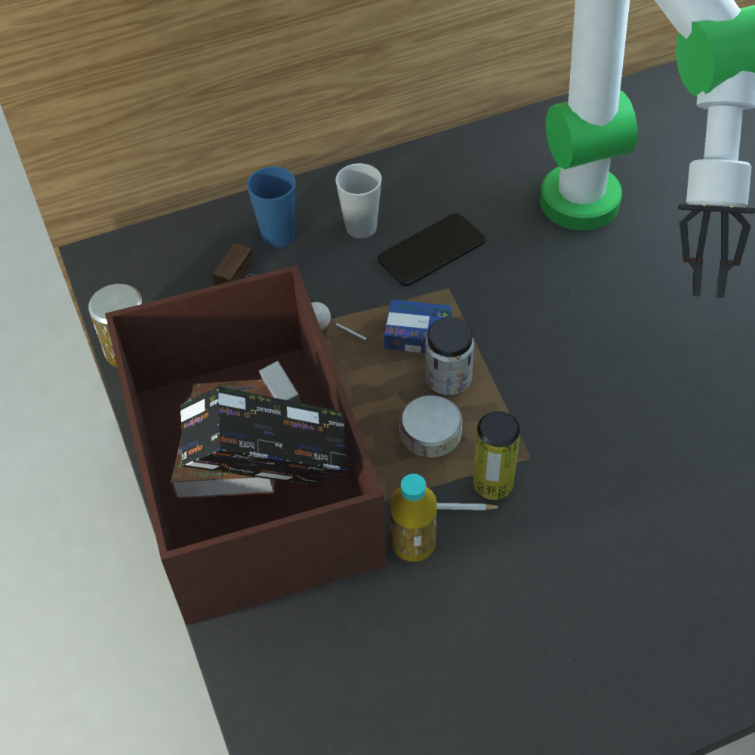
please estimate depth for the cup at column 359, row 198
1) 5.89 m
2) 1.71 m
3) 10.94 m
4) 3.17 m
2) 1.71 m

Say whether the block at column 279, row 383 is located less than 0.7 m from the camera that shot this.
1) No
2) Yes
1) No

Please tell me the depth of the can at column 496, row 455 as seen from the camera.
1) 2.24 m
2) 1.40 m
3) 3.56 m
2) 1.40 m

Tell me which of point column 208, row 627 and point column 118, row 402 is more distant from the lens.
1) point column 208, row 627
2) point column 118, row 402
2) point column 118, row 402

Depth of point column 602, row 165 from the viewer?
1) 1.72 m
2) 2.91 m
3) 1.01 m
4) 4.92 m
1) 1.72 m

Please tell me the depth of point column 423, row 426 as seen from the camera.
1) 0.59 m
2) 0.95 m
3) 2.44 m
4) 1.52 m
4) 1.52 m

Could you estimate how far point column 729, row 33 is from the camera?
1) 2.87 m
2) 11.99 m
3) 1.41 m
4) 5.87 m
3) 1.41 m

